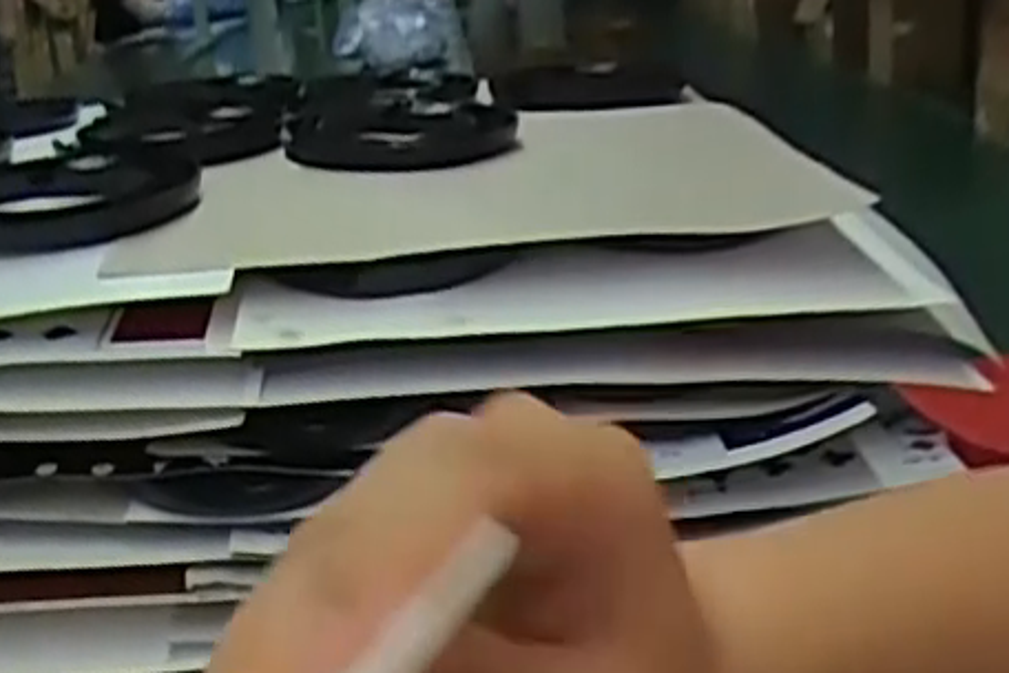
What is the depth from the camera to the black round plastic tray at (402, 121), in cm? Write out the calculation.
Edge pixels: (288, 133), (517, 115)
Real size parallel to the image plane: about 12.8 cm
Size in the image = sqrt((517 - 288)^2 + (133 - 115)^2) = 230 px
Focal length: about 1280 px
Depth = focal length * real size / size in the image = 1280 * 12.8 / 230 = 71.2 cm
